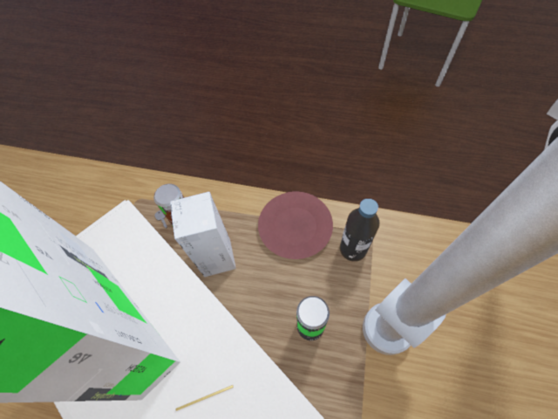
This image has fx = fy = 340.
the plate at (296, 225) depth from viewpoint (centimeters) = 77.1
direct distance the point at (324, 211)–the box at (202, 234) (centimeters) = 31.2
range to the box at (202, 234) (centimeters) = 56.3
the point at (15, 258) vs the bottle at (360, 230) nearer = point at (15, 258)
